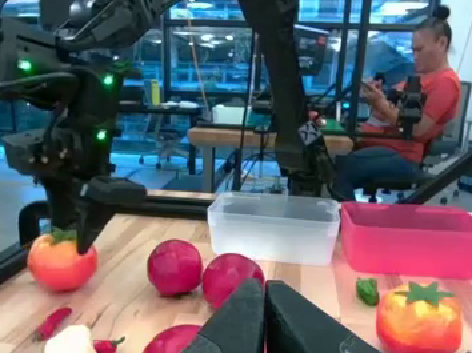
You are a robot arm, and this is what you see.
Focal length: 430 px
Estimate the red tomato at (63,269)'s real width, not how big it looks in the image. Measure in m. 0.072
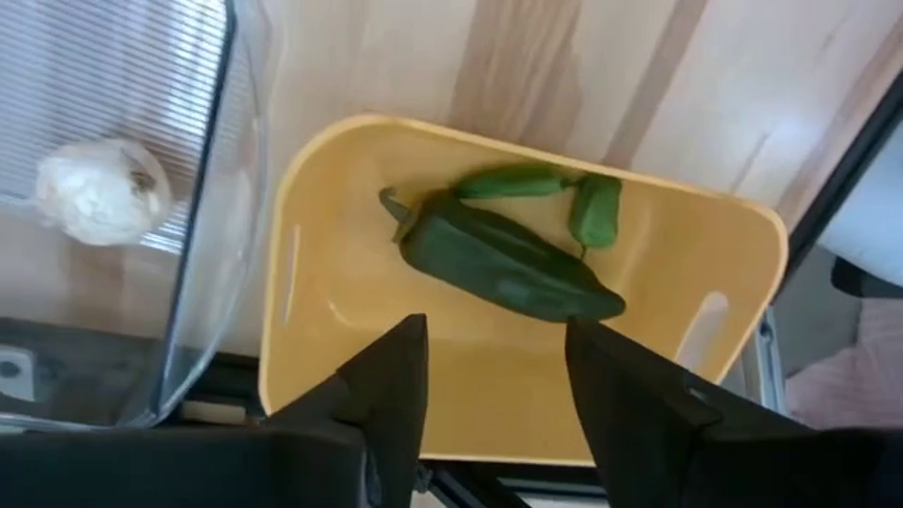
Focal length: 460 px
Estimate the dark green pepper at (466,244)'s real width, not how big it looks in the image. Measure in m. 0.043
